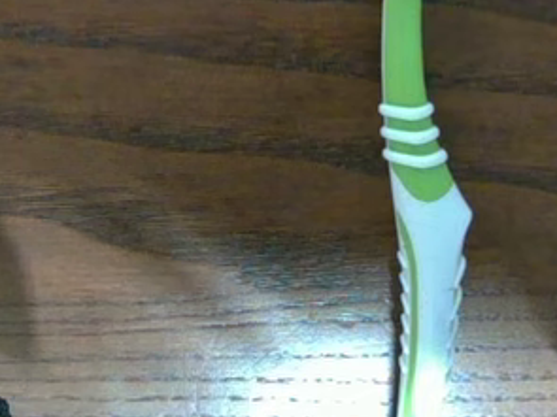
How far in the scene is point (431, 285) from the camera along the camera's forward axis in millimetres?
98

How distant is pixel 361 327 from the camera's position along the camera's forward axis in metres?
0.106

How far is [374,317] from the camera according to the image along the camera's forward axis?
0.105 meters

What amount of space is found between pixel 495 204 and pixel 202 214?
0.158 ft

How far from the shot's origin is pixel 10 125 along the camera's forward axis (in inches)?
3.90

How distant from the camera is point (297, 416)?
0.110 metres

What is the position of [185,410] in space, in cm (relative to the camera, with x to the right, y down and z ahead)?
(-1.7, 3.6, 11.1)

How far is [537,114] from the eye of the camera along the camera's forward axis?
97 millimetres

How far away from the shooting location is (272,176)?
100 mm

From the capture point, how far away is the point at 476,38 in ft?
0.308

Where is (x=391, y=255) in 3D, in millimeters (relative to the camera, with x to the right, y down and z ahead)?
(19, 8, 103)

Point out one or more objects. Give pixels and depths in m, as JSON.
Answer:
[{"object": "toothbrush", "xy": [418, 246], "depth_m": 0.097}]

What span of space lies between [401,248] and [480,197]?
0.015 m

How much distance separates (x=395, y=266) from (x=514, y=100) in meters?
0.033
